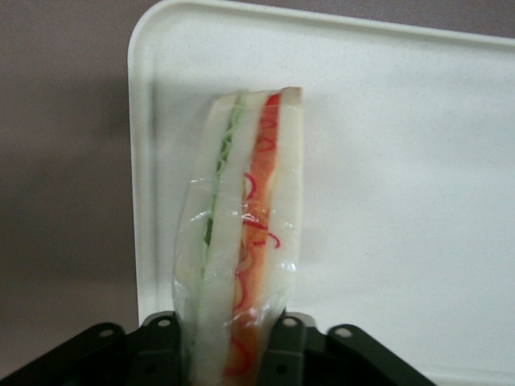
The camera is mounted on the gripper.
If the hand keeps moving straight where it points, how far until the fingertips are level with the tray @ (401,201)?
About 51 mm.
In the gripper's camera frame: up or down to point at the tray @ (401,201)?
Up.
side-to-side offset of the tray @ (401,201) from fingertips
Right 107 mm.
